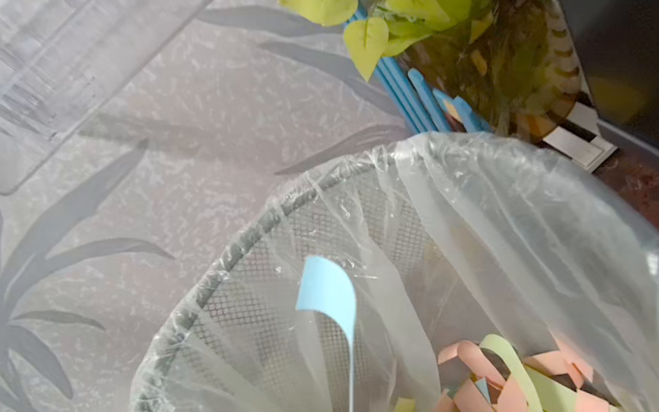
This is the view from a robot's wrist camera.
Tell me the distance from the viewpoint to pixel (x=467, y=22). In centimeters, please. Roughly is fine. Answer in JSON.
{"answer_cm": 38}
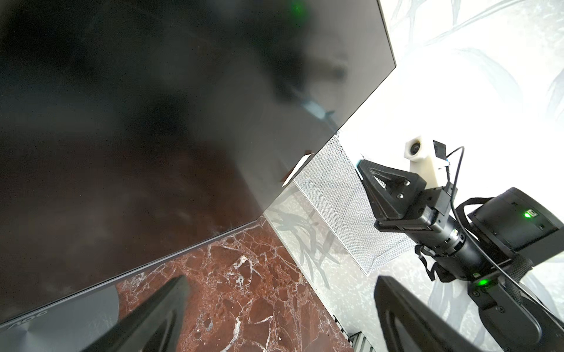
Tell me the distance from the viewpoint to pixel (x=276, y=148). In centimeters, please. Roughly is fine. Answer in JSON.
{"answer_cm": 23}
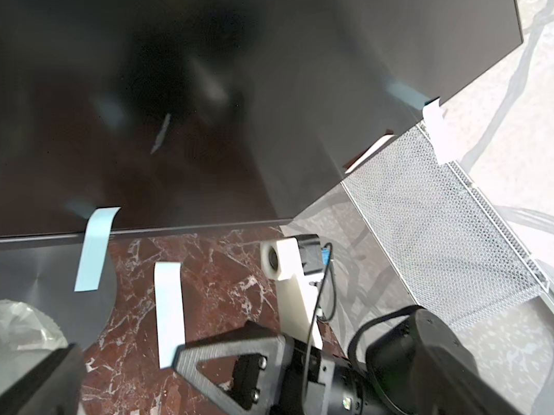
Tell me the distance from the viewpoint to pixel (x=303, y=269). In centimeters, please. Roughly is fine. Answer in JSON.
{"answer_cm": 30}
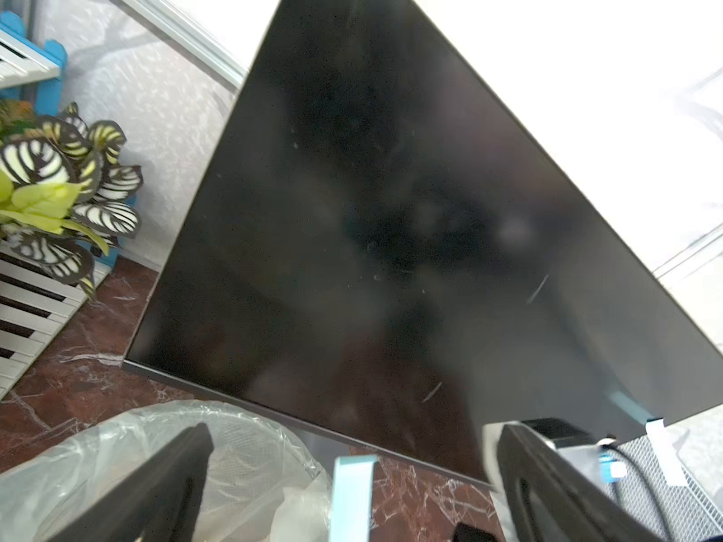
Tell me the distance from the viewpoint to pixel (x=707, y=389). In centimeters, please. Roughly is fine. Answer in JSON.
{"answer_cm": 37}
